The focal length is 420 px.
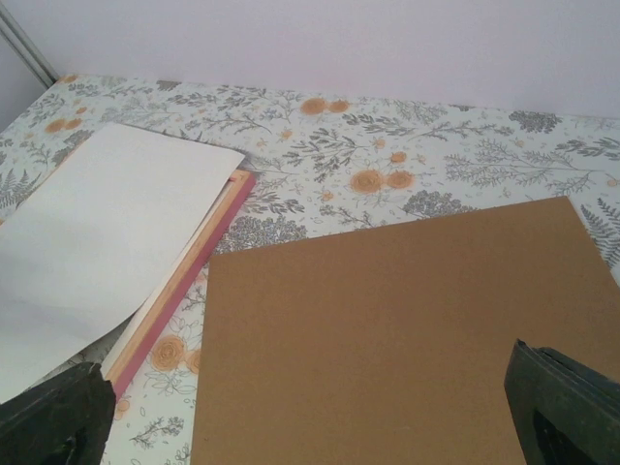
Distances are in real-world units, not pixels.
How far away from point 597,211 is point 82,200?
66.6 centimetres

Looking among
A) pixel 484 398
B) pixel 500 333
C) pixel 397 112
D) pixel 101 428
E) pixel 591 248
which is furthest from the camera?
pixel 397 112

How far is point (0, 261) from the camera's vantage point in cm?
57.6

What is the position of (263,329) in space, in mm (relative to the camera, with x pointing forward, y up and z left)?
(430, -101, 48)

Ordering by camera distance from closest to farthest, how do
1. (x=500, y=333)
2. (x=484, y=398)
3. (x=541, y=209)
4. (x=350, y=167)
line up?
(x=484, y=398)
(x=500, y=333)
(x=541, y=209)
(x=350, y=167)

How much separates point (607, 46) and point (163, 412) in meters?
0.594

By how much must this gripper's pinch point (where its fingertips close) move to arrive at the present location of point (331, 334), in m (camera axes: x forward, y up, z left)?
(0.316, -0.066, -0.021)

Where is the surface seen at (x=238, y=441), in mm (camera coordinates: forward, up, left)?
(369, -188, 64)

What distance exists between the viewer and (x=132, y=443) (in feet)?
1.281

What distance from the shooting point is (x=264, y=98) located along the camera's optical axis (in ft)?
2.202

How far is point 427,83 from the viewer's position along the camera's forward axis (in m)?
0.564

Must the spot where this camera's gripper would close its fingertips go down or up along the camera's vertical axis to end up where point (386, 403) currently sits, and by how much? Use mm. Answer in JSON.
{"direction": "down", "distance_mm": 115}

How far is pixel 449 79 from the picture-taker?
0.548m

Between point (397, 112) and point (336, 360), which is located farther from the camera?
point (397, 112)

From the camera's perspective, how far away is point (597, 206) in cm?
43.8

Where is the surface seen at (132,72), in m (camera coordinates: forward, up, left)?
(0.791, 0.308, 0.343)

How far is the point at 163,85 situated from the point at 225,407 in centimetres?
60.5

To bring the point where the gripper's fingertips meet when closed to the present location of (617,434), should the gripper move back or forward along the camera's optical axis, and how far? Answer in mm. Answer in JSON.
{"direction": "back", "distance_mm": 32}

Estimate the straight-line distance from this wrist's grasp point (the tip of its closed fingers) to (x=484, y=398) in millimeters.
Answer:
312

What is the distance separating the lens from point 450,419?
346 millimetres

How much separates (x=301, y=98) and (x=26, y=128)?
0.543m

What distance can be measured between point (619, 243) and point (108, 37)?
826 mm

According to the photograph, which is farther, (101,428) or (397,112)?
(397,112)

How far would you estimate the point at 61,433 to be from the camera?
0.076 metres

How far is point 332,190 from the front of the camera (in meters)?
0.526

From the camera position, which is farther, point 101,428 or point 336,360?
point 336,360

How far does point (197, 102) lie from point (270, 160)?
22.2cm
